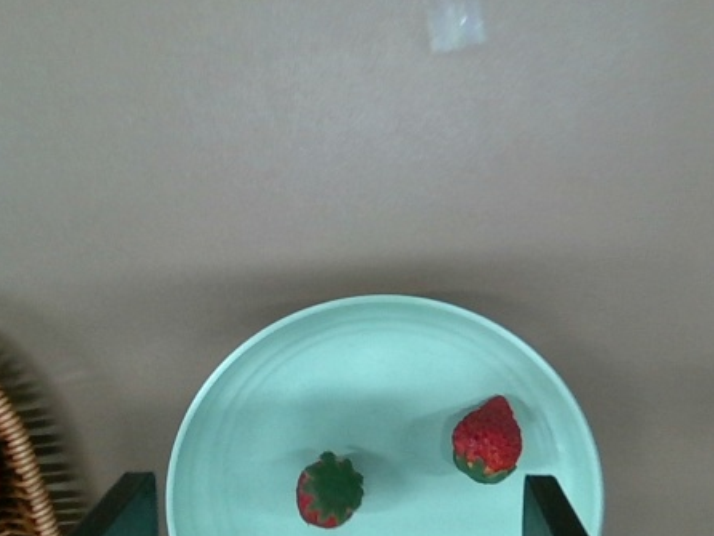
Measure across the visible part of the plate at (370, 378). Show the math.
Actual span ≈ 19.1 cm
Edge pixels: (170, 463), (599, 463)
Span in pixels = 599 - 170 = 429 px
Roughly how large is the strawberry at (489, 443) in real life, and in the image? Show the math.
Actual span ≈ 3.3 cm
Edge pixels: (457, 466), (517, 424)
Span in pixels = √((517 - 457)² + (466 - 424)²) = 73 px
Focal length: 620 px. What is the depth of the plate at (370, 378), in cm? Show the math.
Distance from the camera = focal length · actual span / span in pixels = 620 · 19.1 / 429 = 27.6 cm
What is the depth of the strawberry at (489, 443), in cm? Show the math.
Distance from the camera = focal length · actual span / span in pixels = 620 · 3.3 / 73 = 28.0 cm
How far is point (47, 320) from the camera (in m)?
0.296
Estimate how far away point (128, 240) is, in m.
0.291
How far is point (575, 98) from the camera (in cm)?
28.3
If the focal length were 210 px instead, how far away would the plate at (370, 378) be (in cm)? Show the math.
Distance from the camera = focal length · actual span / span in pixels = 210 · 19.1 / 429 = 9.3 cm
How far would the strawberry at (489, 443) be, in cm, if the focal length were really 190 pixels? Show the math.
Distance from the camera = focal length · actual span / span in pixels = 190 · 3.3 / 73 = 8.6 cm
